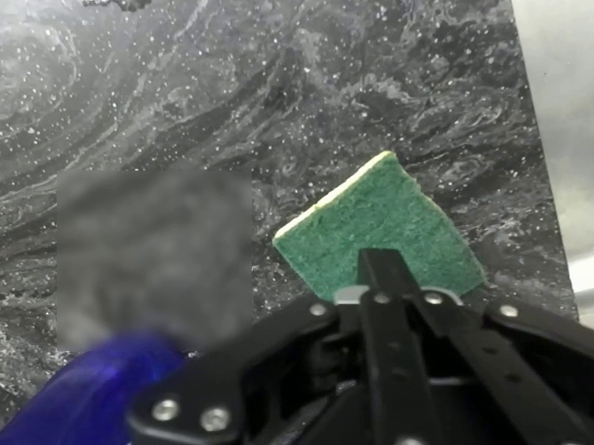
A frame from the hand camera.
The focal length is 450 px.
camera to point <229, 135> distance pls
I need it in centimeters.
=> The depth is 22.3 cm.
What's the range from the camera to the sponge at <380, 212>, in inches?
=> The depth is 8.5 in.
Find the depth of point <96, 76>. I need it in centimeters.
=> That's 22.0 cm.
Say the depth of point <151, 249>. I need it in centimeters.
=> Roughly 24.1 cm.
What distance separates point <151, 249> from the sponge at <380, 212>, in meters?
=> 0.121 m or so.
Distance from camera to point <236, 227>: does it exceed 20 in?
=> No
